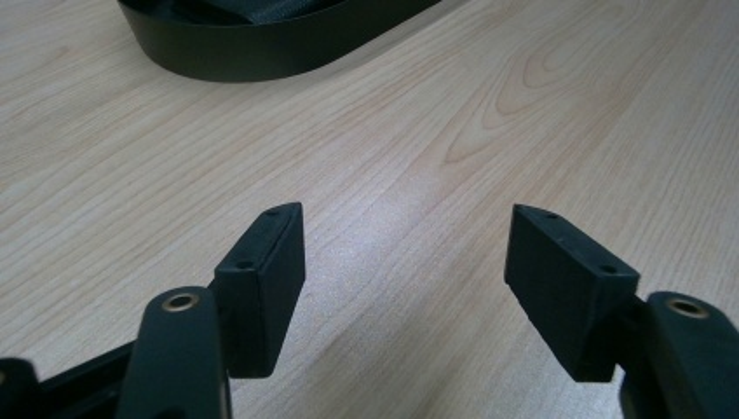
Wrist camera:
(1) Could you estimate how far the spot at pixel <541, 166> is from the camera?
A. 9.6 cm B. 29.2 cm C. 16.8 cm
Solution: C
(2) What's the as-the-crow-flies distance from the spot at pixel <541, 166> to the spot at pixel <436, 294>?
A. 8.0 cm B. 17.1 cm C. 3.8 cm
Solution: A
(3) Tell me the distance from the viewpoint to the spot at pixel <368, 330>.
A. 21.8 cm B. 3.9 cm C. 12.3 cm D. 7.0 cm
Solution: C
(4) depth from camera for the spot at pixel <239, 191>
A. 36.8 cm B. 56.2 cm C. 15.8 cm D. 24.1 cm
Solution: C
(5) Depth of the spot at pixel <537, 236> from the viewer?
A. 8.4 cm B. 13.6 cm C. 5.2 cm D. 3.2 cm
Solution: A
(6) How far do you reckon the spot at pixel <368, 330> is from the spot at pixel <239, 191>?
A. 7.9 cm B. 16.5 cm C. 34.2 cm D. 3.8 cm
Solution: A
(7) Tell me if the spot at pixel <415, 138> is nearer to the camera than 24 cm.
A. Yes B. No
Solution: A
